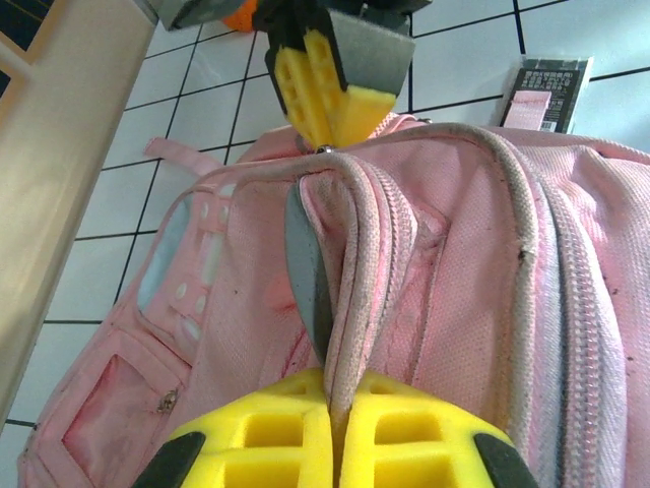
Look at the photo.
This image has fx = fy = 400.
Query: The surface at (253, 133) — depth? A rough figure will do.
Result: It's roughly 44 centimetres from the lens.
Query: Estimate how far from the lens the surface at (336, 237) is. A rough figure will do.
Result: Its depth is about 10 centimetres.
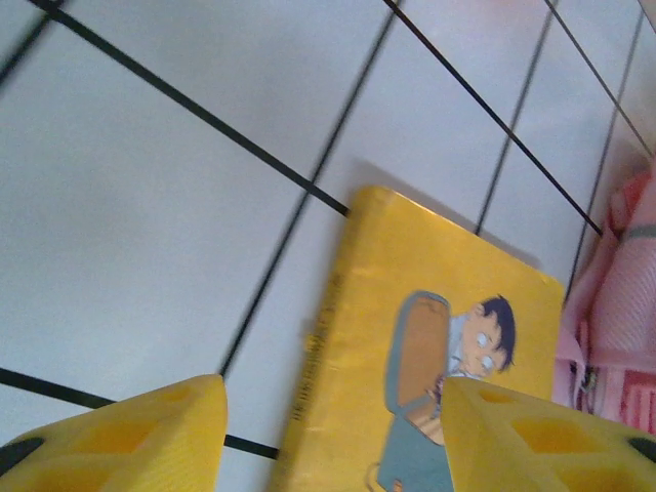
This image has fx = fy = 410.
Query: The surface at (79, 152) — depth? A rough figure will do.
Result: It's roughly 12 centimetres from the lens.
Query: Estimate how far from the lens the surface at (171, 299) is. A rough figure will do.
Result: Its depth is about 14 centimetres.
